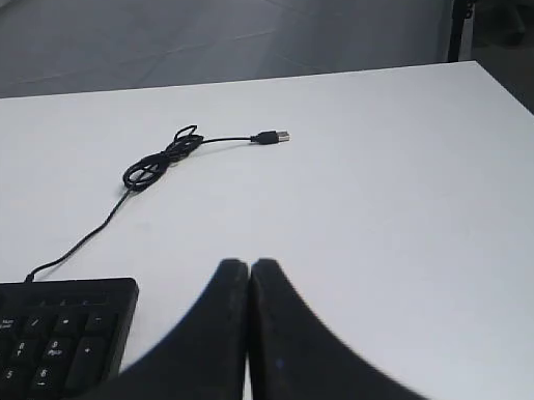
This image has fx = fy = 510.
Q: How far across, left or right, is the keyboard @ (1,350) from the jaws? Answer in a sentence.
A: To line the gripper up with the keyboard @ (1,350), it needs to move 5.6 inches left.
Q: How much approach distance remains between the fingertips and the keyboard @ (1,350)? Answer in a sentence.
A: Projected onto the approach axis, the distance from the fingertips to the keyboard @ (1,350) comes to 6.1 inches.
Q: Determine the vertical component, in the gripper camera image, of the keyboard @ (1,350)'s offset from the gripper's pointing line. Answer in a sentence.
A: In the eye-in-hand camera, the up/down gap between the gripper's aim and the keyboard @ (1,350) is 5.1 inches down.
